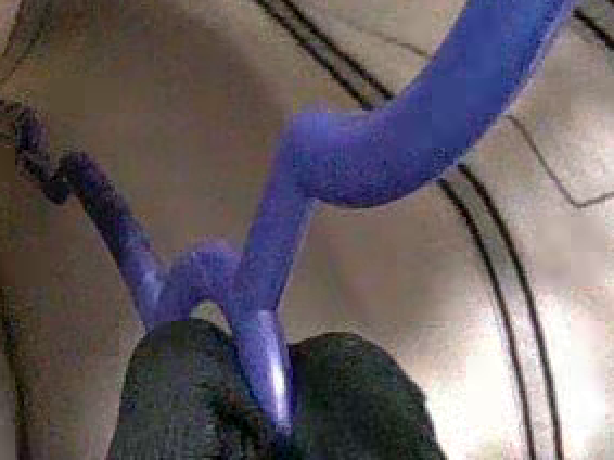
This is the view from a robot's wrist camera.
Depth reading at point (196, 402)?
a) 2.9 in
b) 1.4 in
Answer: a)
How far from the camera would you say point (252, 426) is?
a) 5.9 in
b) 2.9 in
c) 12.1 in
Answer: b)
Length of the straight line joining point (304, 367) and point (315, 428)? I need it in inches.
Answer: 0.4 in
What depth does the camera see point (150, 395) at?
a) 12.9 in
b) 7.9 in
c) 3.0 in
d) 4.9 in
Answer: c)
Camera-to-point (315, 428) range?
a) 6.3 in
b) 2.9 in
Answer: b)
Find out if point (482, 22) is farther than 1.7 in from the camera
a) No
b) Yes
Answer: b)
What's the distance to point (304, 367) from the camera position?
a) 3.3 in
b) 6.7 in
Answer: a)
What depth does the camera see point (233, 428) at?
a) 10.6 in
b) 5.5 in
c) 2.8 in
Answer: c)
